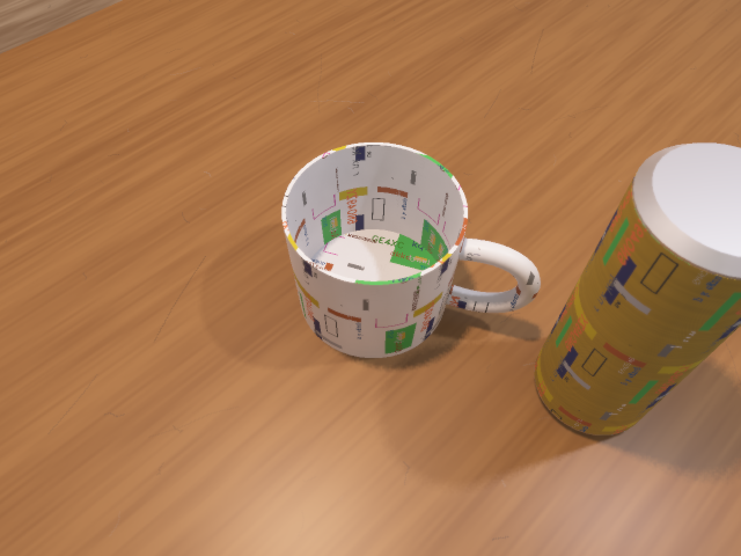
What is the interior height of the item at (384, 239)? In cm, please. 6.1
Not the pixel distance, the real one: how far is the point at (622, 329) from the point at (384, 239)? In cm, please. 15.0
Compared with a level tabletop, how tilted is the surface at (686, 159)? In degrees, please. 0
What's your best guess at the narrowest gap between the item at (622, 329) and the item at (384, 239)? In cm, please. 1.3
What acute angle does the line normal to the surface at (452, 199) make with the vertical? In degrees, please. 89
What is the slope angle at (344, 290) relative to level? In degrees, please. 89
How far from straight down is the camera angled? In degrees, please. 34
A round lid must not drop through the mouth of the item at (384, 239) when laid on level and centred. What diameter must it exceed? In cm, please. 7.7
